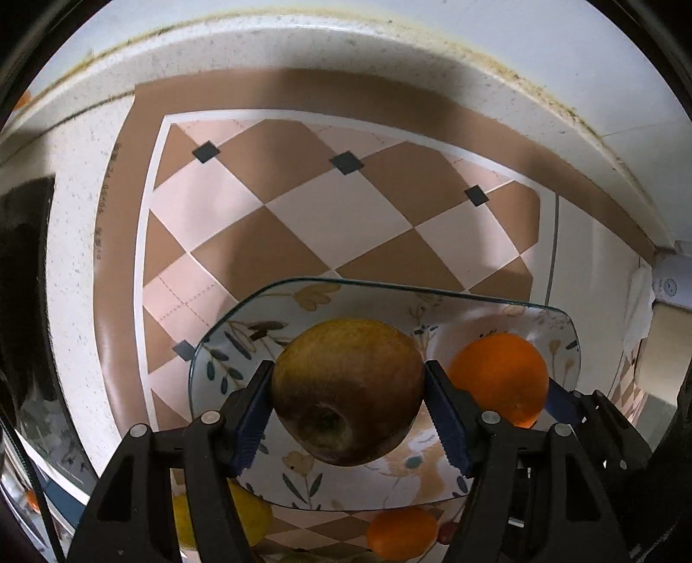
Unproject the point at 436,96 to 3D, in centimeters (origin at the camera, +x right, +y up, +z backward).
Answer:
(5.5, 12.4, -12.6)

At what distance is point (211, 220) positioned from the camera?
127 millimetres

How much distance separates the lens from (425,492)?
150 millimetres

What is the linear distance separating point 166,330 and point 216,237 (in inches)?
2.58

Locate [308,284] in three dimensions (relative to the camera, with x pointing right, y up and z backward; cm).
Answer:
(-1.7, 0.4, -11.3)

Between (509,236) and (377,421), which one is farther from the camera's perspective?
(509,236)

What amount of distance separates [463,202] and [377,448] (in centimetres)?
13.9

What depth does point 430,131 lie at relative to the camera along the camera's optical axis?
0.13m

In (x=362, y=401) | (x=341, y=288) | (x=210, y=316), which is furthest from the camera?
(x=210, y=316)

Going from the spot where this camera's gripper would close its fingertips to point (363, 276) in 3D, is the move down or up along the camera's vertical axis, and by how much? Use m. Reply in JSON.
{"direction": "up", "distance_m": 0.044}

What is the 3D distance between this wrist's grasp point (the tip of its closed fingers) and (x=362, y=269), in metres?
0.05

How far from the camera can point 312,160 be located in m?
0.13

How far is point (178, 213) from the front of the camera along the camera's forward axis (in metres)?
0.12

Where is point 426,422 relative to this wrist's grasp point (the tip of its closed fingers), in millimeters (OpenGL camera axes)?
(52, -50, -25)

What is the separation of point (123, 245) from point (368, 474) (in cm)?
22.3

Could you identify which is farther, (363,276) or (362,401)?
(363,276)

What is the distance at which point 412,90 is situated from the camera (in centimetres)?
12.4

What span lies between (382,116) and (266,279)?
115mm

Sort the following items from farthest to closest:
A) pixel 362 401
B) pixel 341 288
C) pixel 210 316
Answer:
pixel 210 316, pixel 341 288, pixel 362 401

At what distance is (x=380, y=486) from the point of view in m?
0.15

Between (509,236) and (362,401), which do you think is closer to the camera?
(362,401)

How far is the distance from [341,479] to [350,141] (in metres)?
0.21

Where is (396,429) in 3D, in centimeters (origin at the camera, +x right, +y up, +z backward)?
(1.8, -5.1, -9.0)

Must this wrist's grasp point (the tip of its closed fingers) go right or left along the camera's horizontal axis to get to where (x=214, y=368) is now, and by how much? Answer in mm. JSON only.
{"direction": "left", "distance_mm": 67}

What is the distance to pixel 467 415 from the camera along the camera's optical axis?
73 mm

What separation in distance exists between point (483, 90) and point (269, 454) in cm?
26.0

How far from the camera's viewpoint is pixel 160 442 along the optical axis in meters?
0.06
